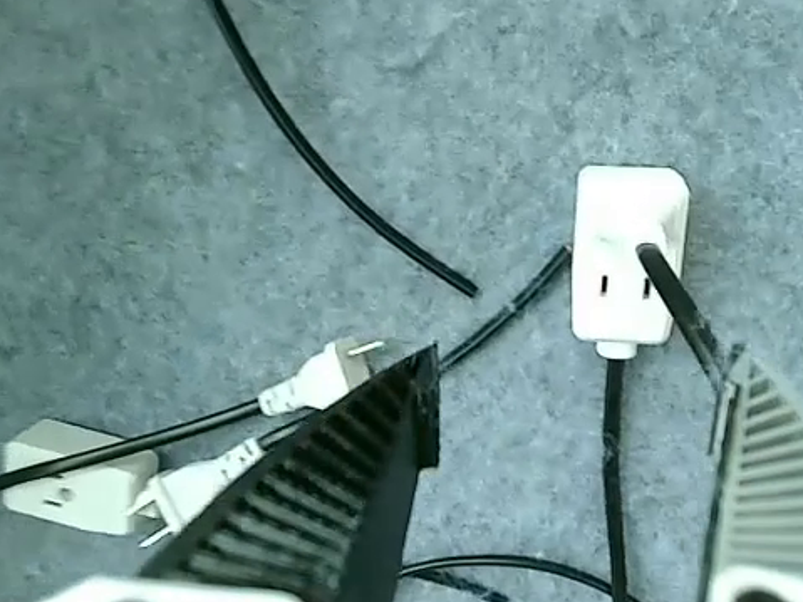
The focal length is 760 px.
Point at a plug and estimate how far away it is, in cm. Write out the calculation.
Location: (629, 205)
Opposite edges: (624, 358), (633, 167)
Span in the image = sqrt((633 - 624)**2 + (358 - 167)**2) = 191 px
Actual span ~ 5.5 cm
Distance = focal length * actual span / span in the image = 760 * 5.5 / 191 = 21.9 cm
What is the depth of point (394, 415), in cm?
11.3
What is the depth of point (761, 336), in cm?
22.9
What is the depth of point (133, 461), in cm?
26.5
